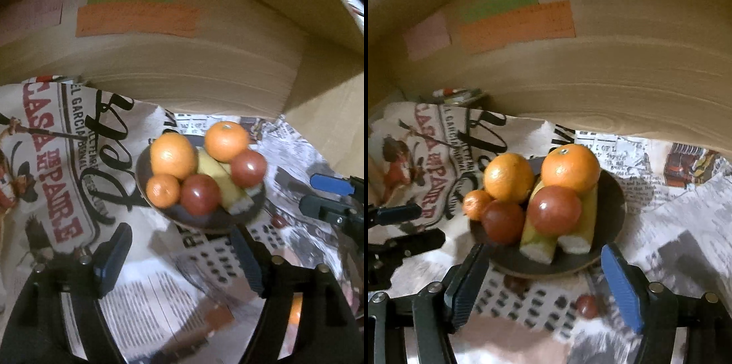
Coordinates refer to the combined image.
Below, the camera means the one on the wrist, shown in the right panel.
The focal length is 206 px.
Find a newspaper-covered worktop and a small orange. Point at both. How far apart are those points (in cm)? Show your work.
Newspaper-covered worktop: pixel (716, 225), depth ≈ 19.9 cm
Small orange: pixel (477, 204), depth ≈ 23.0 cm
Difference in the image plane ≈ 30.8 cm
Depth difference = 23.0 − 19.9 = 3.1 cm
Straight-line distance = √(difference in the image plane² + depth difference²) = √(30.8² + 3.1²) = 31.0 cm
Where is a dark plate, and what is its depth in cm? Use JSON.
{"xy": [611, 206], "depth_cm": 23.6}
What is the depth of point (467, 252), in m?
0.237
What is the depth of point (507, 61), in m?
0.292
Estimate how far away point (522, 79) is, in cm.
31.1
